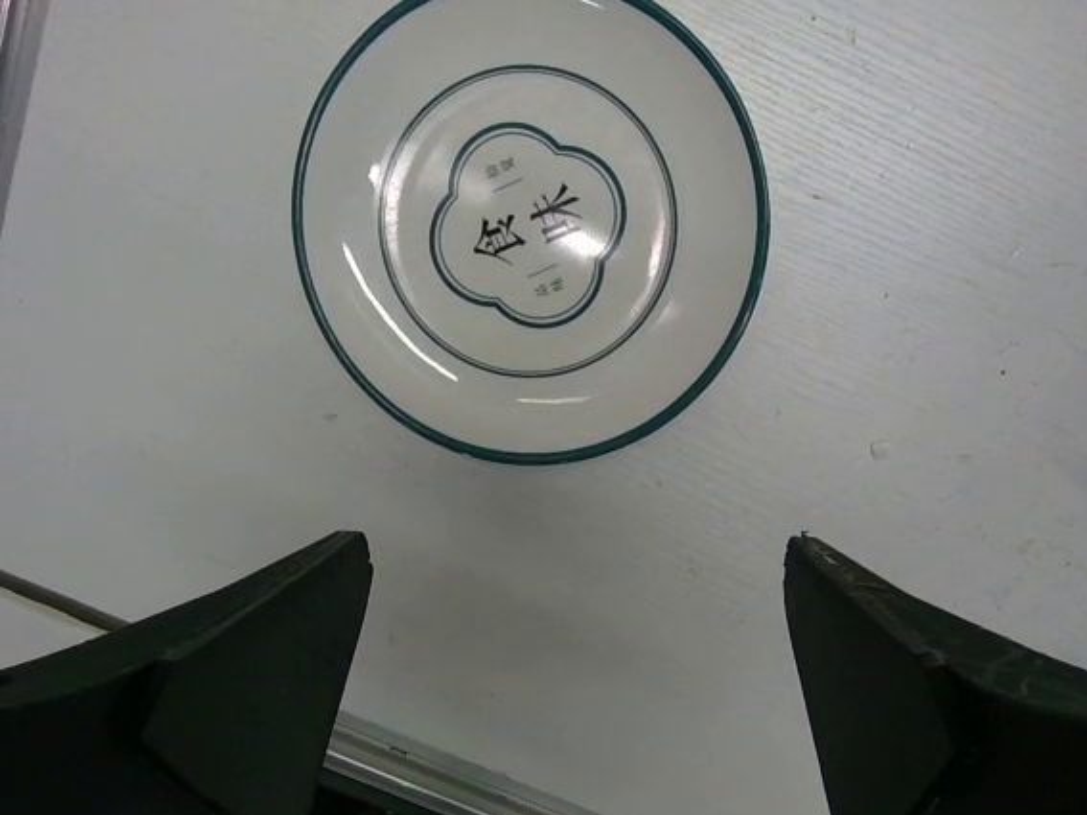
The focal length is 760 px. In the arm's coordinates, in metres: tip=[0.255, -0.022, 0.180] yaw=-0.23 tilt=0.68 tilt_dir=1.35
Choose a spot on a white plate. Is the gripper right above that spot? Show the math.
White plate: at (530, 183)
Going straight down, the gripper lands at: (593, 423)
Error right in the image ≈ -0.024 m
Error up in the image ≈ 0.095 m
Image right, in the arm's axes = (cos(yaw), sin(yaw)) = (cos(-0.23), sin(-0.23)) = (0.974, -0.228)
Image up, in the arm's axes = (-sin(yaw), cos(yaw)) = (0.228, 0.974)
Move = error right × image right + error up × image up = -0.024 × (0.974, -0.228) + 0.095 × (0.228, 0.974) = (-0.002, 0.098) m
New position = tip + move = (0.255, -0.022) + (-0.002, 0.098) = (0.253, 0.076) m
Length of the move = √((-0.002)² + 0.098²) = 0.098 m
Lined up (within 0.02 m)? 0.098 ≥ 0.02, so no
